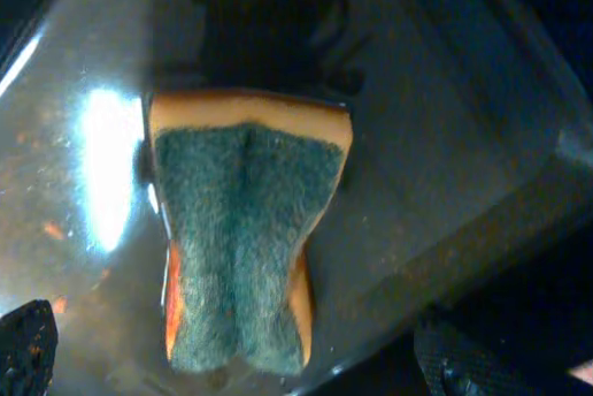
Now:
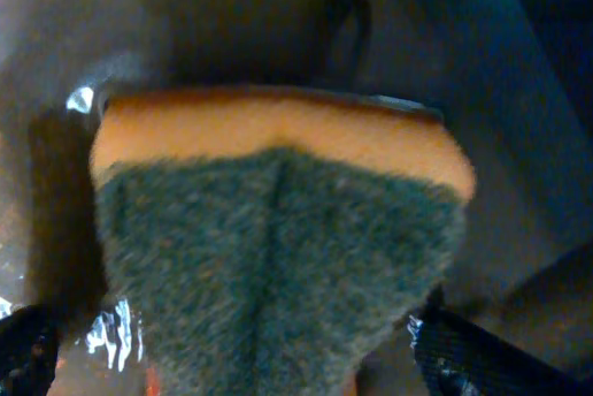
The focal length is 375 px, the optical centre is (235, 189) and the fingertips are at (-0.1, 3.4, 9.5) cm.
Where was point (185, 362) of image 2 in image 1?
[195, 242]
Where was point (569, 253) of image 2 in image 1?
[447, 188]
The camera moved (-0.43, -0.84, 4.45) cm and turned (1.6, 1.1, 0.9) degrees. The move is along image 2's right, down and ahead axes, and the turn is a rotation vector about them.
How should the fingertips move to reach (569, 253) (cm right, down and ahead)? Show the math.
In image 1: (447, 188)
Lens distortion: small
Without the rotation = (447, 188) rotated by (-1.6, -1.1, -0.9) degrees = (438, 195)
Disparity in x = 438 − 569 = -131 px
Pixels from centre = 438 − 235 = 203 px
Depth = (focal length × move right − pixels from centre × move ahead) / disparity = (375 × (-0.43) − 203 × 4.45) / (-131) = (-161.25 − 903.35) / (-131) = -1064.6 / (-131) = 8.1 cm
Right of the camera = (x − centre x) × depth / focal length = (569 − 235) × 8.1 / 375 = 7.2 cm
Down from the camera = (y − centre y) × depth / focal length = (253 − 189) × 8.1 / 375 = 1.4 cm
Offset = (right, down, depth) − fingertips = (7.2, 1.4, 8.1) − (-0.1, 3.4, 9.5) = (7.3, -2.0, -1.4) cm
Between the fingers? no
